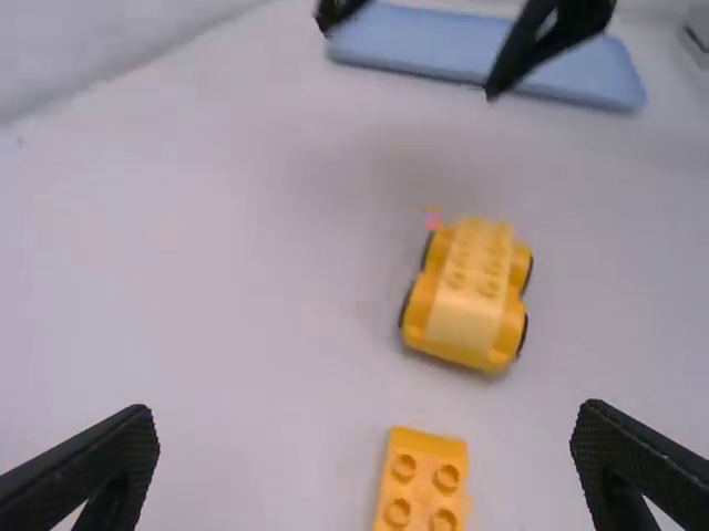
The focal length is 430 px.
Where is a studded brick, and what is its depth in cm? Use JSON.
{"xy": [420, 485], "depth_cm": 16.5}
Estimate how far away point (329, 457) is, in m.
0.19
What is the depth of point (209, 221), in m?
0.30
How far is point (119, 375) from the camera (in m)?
0.21
